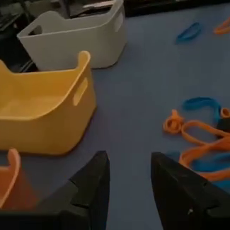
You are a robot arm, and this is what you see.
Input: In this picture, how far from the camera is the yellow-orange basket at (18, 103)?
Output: ~40.5 cm
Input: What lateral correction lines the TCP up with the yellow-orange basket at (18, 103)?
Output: 17.5 cm left
